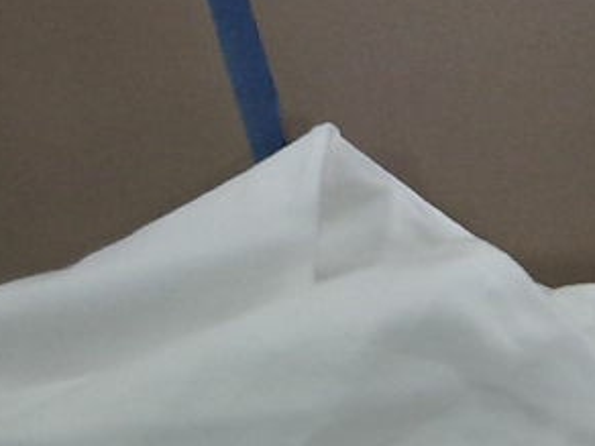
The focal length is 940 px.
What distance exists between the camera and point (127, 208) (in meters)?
0.227

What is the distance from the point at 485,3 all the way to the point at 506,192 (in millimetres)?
48

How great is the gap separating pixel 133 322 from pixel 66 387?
0.064ft

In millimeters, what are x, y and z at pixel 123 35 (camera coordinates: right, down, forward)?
(-43, -47, 234)

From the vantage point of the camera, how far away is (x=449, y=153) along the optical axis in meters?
0.222

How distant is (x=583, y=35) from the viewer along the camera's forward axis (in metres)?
0.224

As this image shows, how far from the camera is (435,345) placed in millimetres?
207

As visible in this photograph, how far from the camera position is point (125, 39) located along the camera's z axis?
234mm

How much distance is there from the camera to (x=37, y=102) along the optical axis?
23.4 cm

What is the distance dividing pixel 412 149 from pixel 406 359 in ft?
0.163

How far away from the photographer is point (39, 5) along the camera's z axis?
237mm

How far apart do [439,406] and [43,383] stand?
0.087 m

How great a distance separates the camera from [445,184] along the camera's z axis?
0.221 metres

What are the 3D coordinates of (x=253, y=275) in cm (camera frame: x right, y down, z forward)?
(-1.0, 1.2, 21.9)

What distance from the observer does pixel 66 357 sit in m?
0.220

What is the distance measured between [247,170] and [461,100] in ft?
0.178

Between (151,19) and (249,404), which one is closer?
(249,404)

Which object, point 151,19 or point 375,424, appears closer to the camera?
point 375,424

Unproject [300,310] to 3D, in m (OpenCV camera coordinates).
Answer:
(0.001, 0.019, 0.212)

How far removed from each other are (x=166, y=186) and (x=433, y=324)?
0.071 meters
